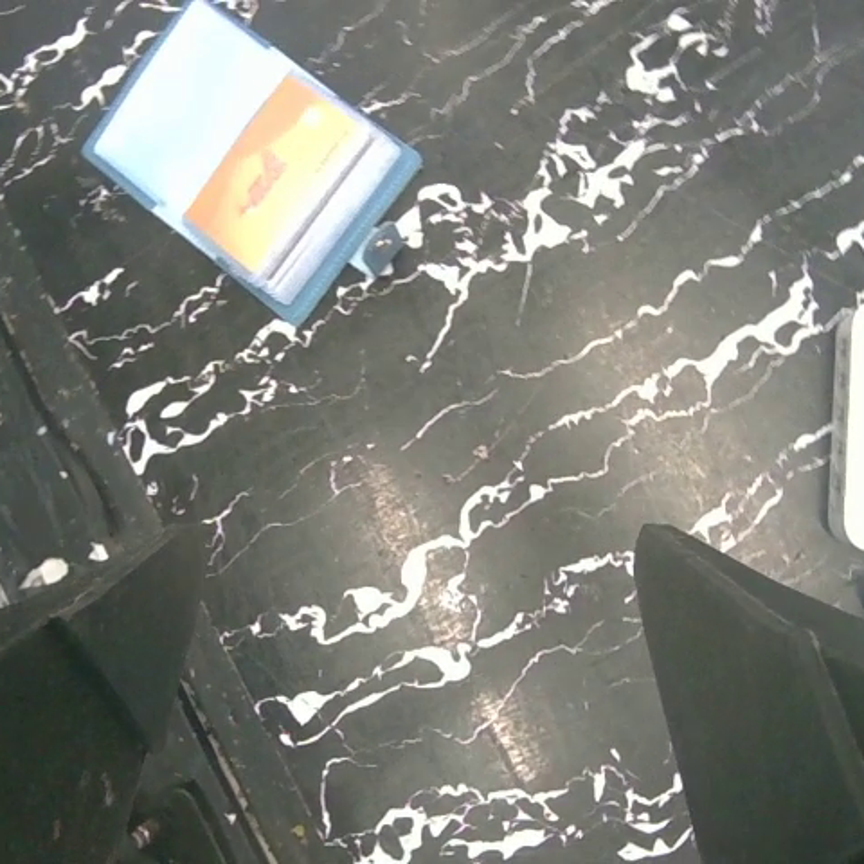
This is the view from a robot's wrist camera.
The maximum extent of the orange credit card at pixel (296,148) is roughly 8.7 centimetres.
